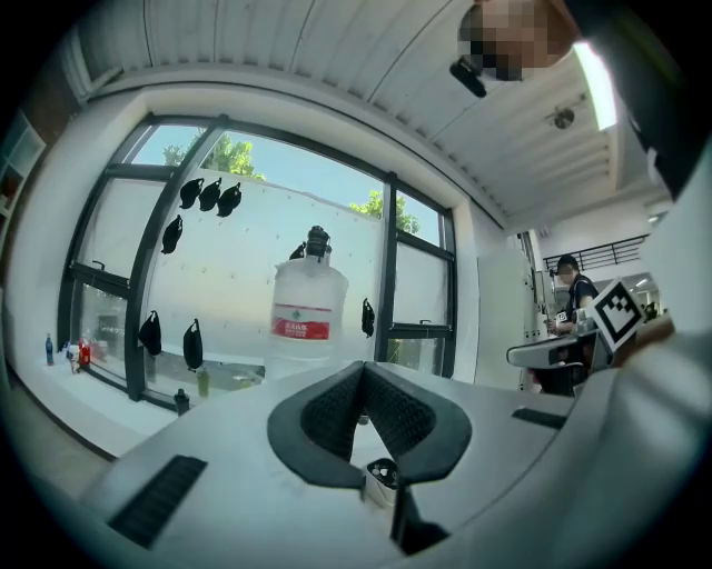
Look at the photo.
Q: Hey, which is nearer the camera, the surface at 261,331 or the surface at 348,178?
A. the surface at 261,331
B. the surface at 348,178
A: A.
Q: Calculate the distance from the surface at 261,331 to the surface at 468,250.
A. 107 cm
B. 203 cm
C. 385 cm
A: B.
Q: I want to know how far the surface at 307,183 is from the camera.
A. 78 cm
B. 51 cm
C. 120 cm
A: C.
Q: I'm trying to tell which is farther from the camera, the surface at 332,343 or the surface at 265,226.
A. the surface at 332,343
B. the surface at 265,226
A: B.
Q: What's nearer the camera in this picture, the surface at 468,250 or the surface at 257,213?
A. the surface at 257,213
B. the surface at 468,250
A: A.
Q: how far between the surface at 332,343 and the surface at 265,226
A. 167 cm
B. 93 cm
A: B.
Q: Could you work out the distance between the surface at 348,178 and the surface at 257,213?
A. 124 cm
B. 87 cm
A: B.
